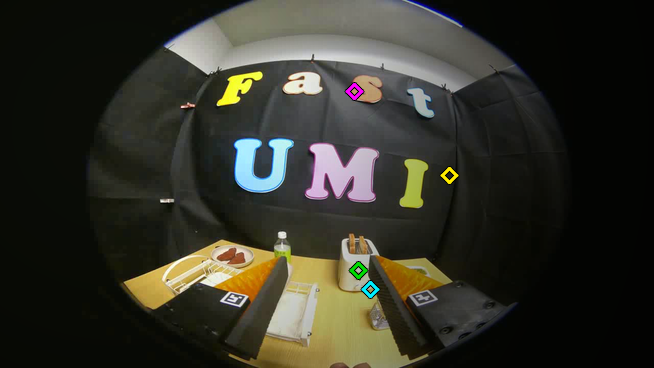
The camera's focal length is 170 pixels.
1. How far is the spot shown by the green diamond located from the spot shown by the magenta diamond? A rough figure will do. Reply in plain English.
The distance of the spot shown by the green diamond from the spot shown by the magenta diamond is about 40 inches.
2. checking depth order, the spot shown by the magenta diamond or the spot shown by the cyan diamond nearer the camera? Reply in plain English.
Looking at the spot shown by the magenta diamond and the spot shown by the cyan diamond, what sits nearer the lens is the spot shown by the cyan diamond.
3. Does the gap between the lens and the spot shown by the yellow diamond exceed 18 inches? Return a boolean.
true
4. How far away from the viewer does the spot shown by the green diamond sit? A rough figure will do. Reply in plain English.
Measured from the camera, the spot shown by the green diamond is 18 inches away.
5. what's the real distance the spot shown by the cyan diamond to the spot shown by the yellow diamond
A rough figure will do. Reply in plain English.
The 3D distance between the spot shown by the cyan diamond and the spot shown by the yellow diamond comes to 35 inches.
